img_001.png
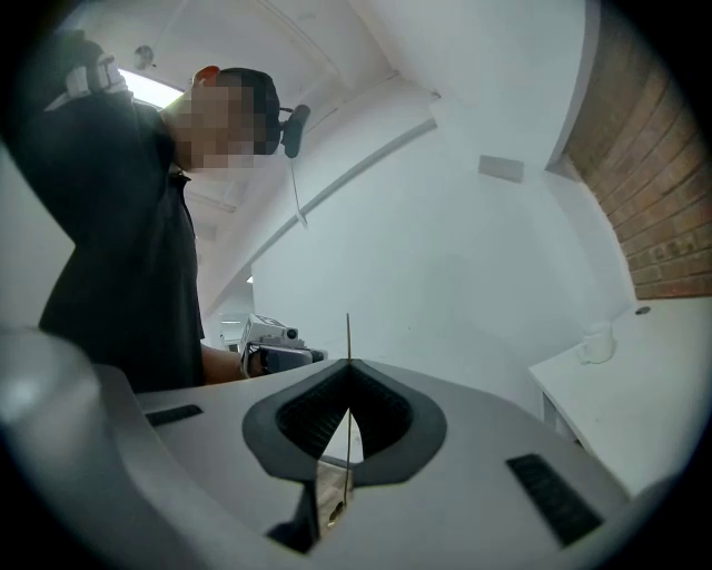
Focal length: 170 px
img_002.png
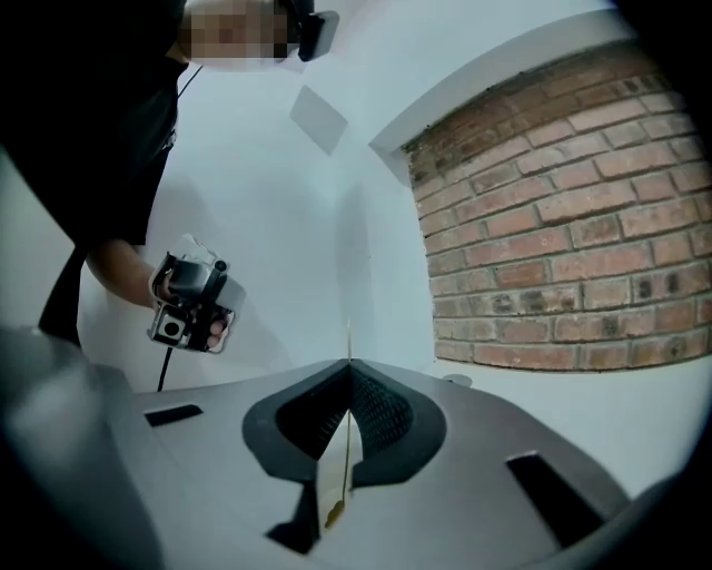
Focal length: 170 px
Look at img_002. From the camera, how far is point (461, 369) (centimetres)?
34.3
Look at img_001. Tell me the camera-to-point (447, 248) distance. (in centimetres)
77.7
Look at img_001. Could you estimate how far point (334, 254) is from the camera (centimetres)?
117.8
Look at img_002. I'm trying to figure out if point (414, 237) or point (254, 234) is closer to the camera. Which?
point (254, 234)
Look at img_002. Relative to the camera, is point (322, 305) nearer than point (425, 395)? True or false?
False
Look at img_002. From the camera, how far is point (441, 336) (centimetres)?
42.1
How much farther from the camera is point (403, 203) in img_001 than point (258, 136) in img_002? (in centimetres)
54.1
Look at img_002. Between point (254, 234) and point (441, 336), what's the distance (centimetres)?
55.0
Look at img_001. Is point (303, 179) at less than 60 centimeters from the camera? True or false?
False
